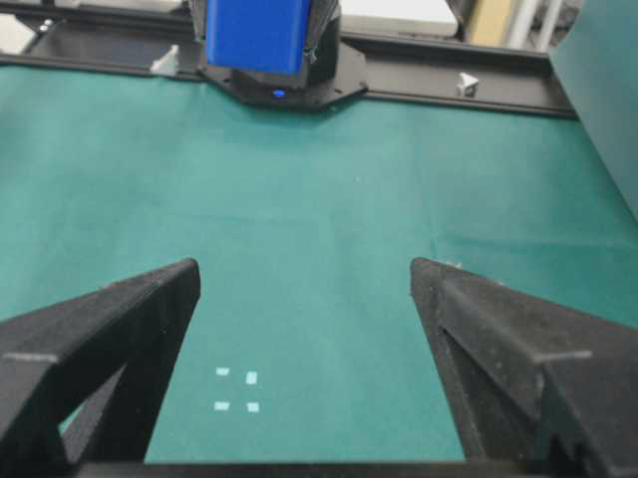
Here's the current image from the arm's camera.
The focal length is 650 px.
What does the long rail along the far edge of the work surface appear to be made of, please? Dark metal
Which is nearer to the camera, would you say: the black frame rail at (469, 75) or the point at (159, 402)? The point at (159, 402).
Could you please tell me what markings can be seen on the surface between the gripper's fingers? There are four small pale squares arranged in a two-by-two pattern.
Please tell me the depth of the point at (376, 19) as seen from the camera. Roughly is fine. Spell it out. Nine hundred thirty-nine millimetres.
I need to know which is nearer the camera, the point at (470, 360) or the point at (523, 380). The point at (523, 380).
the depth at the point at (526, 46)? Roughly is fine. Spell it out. One thousand eight hundred ten millimetres.
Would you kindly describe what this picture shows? Two dark gripper fingers reach over a mostly empty green surface, with a black rail and part of a blue and black device at the far edge.
